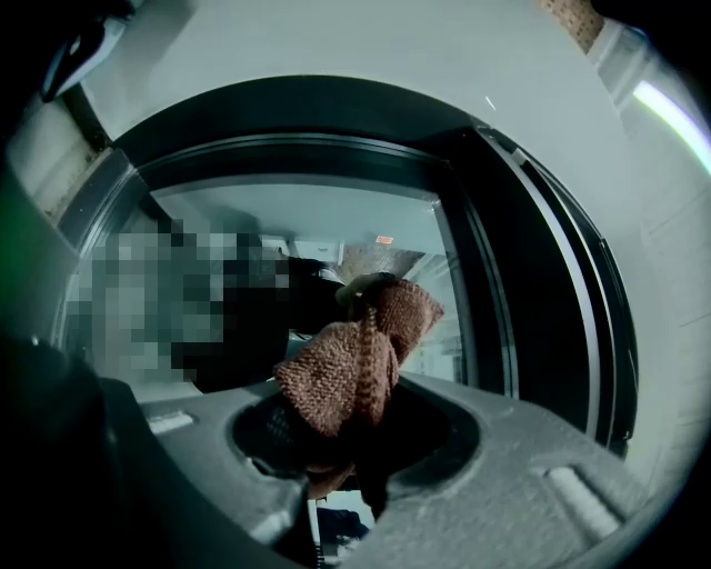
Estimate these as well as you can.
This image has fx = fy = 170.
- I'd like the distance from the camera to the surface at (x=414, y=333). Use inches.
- approx. 3.0 in
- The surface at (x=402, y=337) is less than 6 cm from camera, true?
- no
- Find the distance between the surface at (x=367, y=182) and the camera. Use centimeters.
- approx. 34.4 cm
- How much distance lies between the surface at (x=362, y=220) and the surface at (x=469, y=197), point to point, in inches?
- approx. 11.9 in
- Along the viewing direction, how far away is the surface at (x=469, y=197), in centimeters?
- approx. 23.3 cm
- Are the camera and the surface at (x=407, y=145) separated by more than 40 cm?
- no
